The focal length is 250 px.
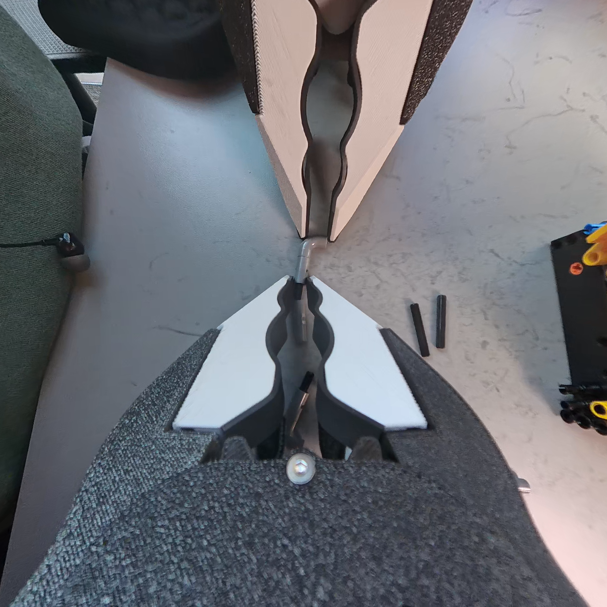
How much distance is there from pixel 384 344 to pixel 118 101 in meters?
0.232

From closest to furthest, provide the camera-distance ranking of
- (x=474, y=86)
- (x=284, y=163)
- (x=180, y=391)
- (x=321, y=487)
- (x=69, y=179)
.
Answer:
(x=321, y=487), (x=180, y=391), (x=284, y=163), (x=69, y=179), (x=474, y=86)

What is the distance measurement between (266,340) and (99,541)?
59mm

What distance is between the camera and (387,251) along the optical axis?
158 millimetres

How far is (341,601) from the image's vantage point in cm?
3.7

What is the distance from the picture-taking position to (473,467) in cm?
5.5

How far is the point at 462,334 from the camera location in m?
0.150

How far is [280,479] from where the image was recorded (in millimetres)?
50

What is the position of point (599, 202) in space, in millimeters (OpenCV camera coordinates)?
(185, -63, 159)

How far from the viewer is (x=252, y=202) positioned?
0.535 ft

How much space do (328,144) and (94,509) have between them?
19.5cm

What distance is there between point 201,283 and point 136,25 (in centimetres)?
16.1

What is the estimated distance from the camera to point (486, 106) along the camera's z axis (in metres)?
0.168

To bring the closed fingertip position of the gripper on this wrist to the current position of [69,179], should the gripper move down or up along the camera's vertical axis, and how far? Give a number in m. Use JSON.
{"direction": "up", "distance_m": 0.059}

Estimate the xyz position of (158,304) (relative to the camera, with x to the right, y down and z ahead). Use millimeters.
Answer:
(-89, 1, 155)

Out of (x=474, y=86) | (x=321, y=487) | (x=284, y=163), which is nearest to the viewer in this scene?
(x=321, y=487)

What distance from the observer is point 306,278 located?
14.1 centimetres

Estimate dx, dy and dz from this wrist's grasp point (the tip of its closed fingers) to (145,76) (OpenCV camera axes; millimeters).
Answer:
(-109, -142, 23)

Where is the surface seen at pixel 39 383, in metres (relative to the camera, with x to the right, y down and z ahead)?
(-0.154, 0.047, 0.148)

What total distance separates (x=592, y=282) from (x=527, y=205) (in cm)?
5.8

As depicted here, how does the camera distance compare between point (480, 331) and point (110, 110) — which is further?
point (110, 110)

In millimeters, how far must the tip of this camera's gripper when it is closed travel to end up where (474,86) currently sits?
174

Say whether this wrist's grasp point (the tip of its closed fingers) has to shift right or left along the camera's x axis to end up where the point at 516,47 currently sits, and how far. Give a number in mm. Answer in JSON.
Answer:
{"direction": "right", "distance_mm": 145}

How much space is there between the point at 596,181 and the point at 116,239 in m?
0.305

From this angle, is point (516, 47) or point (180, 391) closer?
point (180, 391)

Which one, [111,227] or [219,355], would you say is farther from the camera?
[111,227]

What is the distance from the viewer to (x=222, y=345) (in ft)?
0.286
